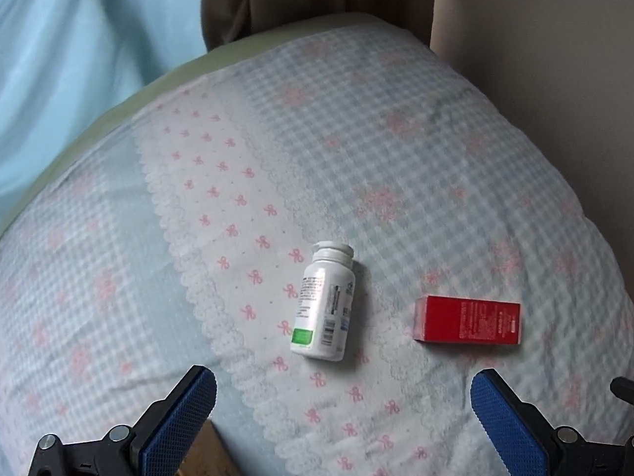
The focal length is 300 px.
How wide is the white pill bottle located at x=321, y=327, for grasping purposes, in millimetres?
46
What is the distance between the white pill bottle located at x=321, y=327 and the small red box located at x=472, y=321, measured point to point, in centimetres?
13.5
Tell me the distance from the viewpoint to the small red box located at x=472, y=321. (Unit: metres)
0.256
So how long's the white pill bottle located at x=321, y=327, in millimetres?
104
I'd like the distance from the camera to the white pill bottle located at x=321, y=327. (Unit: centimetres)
25.0
